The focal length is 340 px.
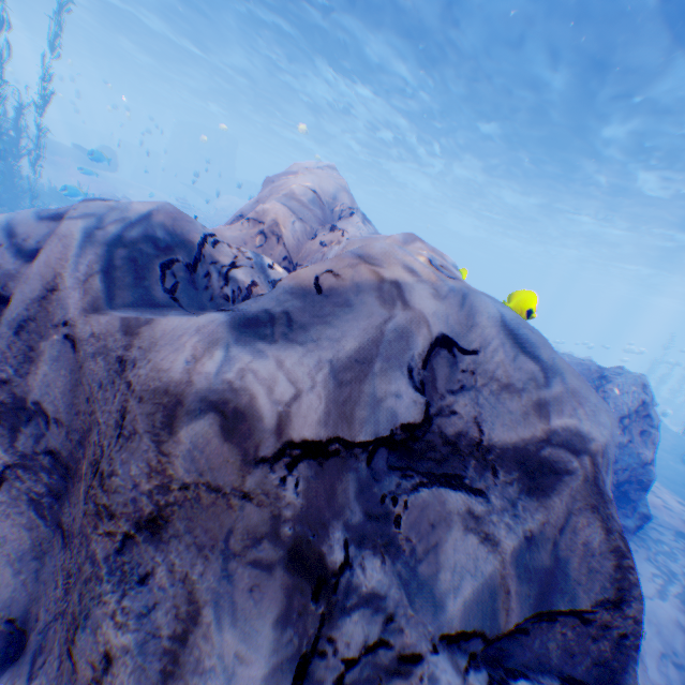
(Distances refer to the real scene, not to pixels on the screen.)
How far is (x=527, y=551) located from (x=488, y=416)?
0.71 metres

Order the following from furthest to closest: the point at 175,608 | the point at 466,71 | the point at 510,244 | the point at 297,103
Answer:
the point at 510,244, the point at 297,103, the point at 466,71, the point at 175,608

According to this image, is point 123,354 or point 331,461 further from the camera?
point 123,354

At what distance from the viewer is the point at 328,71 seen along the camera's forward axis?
20.2m

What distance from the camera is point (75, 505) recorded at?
7.14 ft

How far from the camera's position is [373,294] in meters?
2.22

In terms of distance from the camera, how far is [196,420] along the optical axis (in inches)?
64.0

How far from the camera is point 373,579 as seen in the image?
165 cm

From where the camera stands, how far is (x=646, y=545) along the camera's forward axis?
6.57 metres

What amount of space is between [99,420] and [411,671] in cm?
202

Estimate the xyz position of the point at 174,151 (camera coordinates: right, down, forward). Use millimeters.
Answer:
(-21665, -24531, 44129)

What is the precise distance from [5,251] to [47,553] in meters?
2.55

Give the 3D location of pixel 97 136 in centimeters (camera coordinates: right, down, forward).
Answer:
(-3148, -2637, 4396)

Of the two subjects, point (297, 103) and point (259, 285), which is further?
point (297, 103)

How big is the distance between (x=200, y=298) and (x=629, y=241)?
39.2 meters

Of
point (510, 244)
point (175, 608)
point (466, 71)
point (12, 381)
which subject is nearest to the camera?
point (175, 608)

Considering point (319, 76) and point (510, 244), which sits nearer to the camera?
point (319, 76)

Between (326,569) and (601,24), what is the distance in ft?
52.9

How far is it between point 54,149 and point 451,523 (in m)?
34.5

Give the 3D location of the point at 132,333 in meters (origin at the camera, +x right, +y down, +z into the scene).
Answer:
(-1.31, -0.05, 2.14)

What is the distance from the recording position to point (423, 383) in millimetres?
2096

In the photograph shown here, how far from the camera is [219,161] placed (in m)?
42.8

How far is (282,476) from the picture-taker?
5.32ft
